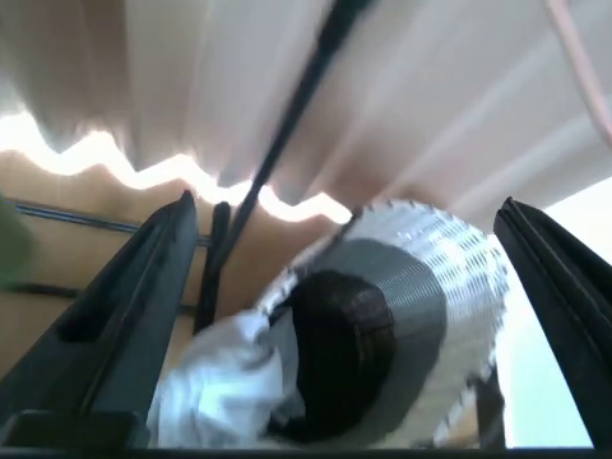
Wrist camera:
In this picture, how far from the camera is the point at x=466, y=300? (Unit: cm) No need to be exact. 76 centimetres
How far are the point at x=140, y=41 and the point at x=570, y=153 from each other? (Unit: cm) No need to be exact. 83 centimetres
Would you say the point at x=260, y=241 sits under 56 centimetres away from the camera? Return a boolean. false
